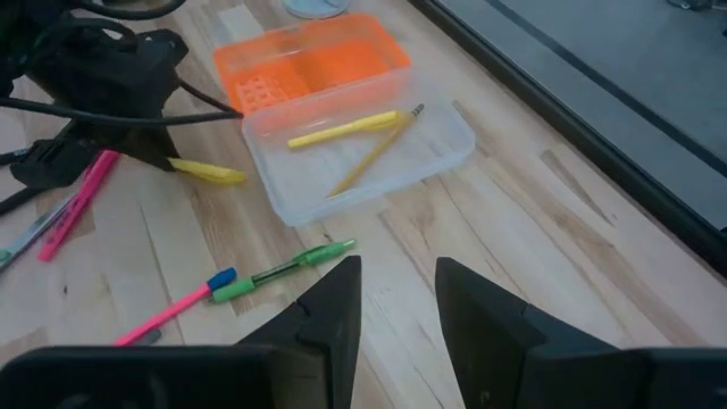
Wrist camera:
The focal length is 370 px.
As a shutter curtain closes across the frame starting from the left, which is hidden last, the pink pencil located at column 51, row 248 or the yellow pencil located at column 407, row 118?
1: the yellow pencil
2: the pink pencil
1: the yellow pencil
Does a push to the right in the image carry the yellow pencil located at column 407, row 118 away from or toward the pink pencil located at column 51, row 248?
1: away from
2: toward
1: away from
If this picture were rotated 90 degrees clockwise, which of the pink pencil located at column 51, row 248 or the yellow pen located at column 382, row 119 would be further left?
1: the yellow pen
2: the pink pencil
2: the pink pencil
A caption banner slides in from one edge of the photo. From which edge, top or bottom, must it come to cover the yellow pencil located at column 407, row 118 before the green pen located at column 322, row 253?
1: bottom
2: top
2: top
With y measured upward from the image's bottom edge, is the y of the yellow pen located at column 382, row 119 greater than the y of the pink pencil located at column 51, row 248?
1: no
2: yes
2: yes
